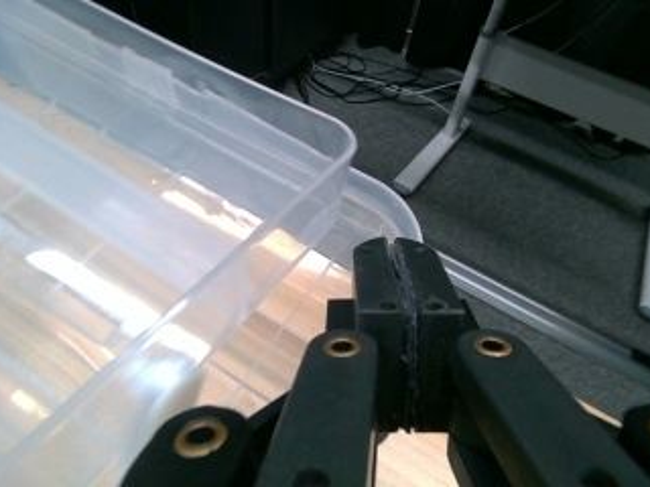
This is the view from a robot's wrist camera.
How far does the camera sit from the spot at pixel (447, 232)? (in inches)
50.7 inches or so.

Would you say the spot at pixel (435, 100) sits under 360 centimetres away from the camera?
Yes.

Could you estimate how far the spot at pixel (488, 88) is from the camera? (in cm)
Somewhere near 177.0 centimetres.

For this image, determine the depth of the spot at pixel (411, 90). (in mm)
Its depth is about 1726 millimetres.

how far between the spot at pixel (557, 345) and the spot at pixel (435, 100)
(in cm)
approx 103.9 centimetres

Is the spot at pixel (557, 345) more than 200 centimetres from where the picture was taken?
No.

